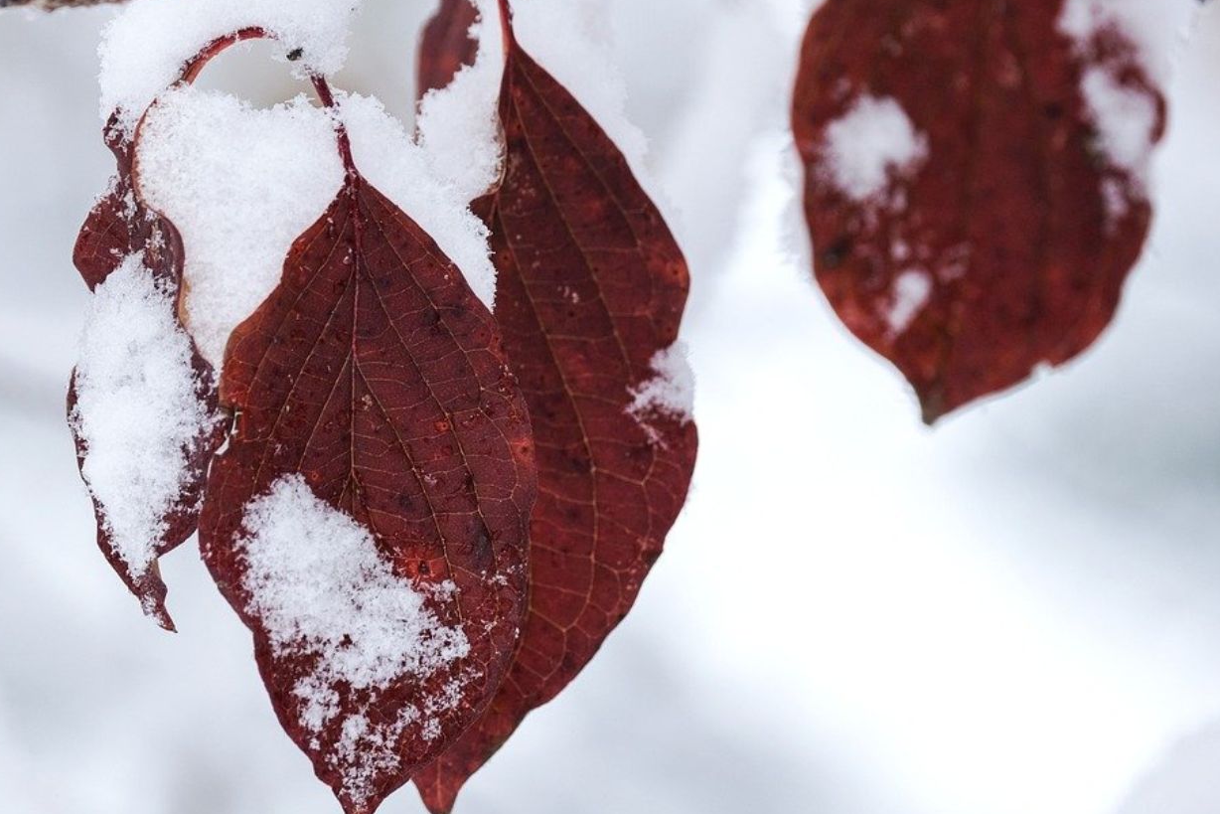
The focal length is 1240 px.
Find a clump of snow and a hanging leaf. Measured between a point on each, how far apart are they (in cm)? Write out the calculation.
Clump of snow: pixel (344, 623), depth ≈ 10.8 cm
Hanging leaf: pixel (139, 378), depth ≈ 11.8 cm
Gap across the image ≈ 3.0 cm
Depth gap = 11.8 - 10.8 = 1.0 cm
Total distance = √(gap across the image² + depth gap²) = √(3.0² + 1.0²) = 3.2 cm
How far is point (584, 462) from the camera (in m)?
0.123
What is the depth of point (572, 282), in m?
0.121
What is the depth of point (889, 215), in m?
0.089
